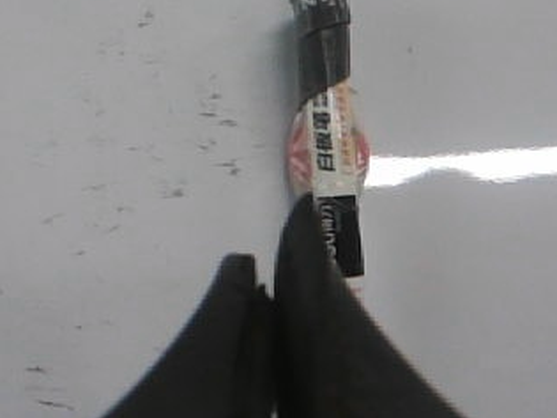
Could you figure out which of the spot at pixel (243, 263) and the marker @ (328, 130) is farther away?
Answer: The marker @ (328, 130)
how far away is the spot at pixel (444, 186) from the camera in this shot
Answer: Approximately 32.6 cm
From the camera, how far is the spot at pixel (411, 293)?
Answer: Approximately 32.6 cm
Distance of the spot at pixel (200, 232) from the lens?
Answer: Approximately 32.6 cm
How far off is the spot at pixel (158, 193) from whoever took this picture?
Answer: Approximately 32.6 cm
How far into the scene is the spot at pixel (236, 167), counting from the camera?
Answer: Approximately 32.6 cm
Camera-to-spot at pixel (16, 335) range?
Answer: Approximately 32.7 cm
